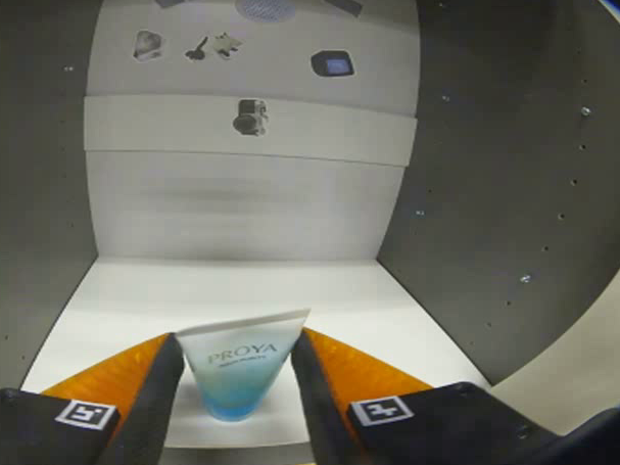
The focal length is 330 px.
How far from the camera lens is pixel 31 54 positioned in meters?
0.14

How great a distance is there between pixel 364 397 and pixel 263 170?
31.4cm

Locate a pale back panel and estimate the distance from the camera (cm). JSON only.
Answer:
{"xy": [240, 201], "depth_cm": 37.5}

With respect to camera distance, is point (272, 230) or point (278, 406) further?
point (272, 230)

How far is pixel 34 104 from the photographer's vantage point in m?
0.17

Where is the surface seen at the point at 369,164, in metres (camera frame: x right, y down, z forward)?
(0.074, -0.093, 0.393)

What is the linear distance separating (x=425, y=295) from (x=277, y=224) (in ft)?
0.65

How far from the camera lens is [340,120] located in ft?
1.18

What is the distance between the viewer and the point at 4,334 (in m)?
0.14

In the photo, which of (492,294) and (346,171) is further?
(346,171)

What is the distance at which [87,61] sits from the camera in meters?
0.24

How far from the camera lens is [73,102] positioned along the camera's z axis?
0.763 ft

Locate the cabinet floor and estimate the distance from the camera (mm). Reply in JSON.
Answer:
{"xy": [230, 287], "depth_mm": 345}

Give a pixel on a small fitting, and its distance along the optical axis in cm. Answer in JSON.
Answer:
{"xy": [250, 117], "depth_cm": 33.5}

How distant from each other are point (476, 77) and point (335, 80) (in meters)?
0.16

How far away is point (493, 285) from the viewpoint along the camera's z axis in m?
0.26

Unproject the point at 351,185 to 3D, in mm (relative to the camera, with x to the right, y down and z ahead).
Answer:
(52, -64, 401)

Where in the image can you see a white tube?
(240, 359)

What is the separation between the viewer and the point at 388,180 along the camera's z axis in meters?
0.41

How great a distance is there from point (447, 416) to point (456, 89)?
328mm

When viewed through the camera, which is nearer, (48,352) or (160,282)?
(48,352)
